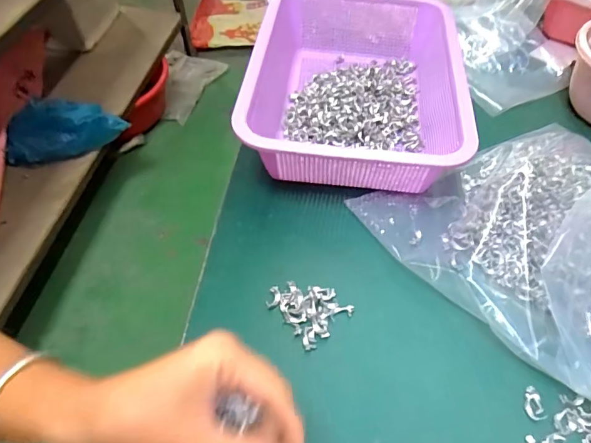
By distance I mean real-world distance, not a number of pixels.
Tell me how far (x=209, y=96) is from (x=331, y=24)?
1095 mm

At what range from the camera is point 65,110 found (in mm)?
1116

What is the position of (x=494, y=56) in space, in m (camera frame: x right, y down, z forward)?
(0.267, -0.221, 0.573)

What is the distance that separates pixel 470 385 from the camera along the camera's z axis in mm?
339

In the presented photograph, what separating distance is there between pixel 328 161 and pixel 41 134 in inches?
40.06

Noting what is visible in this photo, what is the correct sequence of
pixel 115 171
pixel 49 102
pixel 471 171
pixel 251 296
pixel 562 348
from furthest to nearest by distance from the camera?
pixel 115 171 → pixel 49 102 → pixel 471 171 → pixel 251 296 → pixel 562 348

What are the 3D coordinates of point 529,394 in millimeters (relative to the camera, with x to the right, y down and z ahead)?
(180, 133, 329)

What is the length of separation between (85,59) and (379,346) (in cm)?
141.0

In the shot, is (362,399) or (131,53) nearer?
(362,399)

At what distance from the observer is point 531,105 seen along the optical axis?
1.733 feet

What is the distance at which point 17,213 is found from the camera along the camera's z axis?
3.586ft

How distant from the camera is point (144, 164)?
1.423m

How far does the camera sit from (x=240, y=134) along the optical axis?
15.46 inches

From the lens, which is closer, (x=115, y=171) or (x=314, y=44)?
(x=314, y=44)

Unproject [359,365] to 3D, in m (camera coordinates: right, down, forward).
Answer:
(0.051, 0.113, 0.348)

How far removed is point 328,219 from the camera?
43.6 centimetres

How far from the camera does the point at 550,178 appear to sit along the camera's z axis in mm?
417

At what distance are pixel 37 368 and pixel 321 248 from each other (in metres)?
0.233

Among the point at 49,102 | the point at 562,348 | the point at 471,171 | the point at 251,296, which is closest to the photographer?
the point at 562,348

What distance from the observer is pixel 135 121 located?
146.8 centimetres

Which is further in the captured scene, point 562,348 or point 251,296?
point 251,296

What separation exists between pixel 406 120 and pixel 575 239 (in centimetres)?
22.6

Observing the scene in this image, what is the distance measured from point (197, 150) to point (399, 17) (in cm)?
100.3
